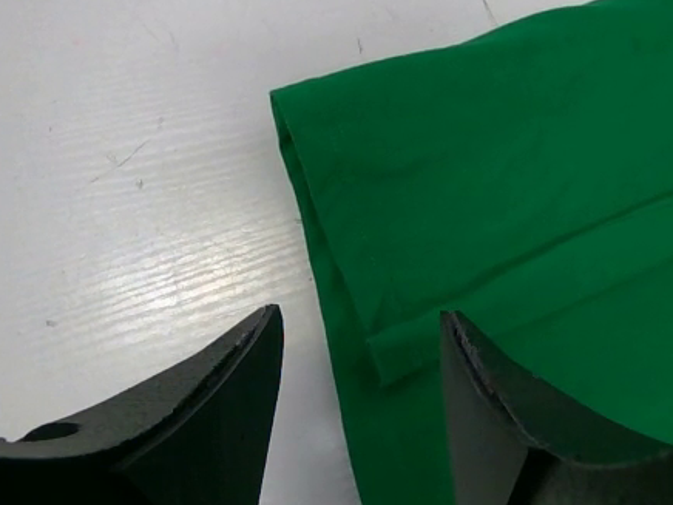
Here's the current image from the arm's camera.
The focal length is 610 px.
Compute the depth of point 135,36 in camera coordinates. Report lengths in metres. Digits only.
0.262

Depth estimate for point 182,149, please. Report lengths in metres. Digits only.
0.258

How far does the camera sit from point 397,135 (metres)? Digits only.
0.257

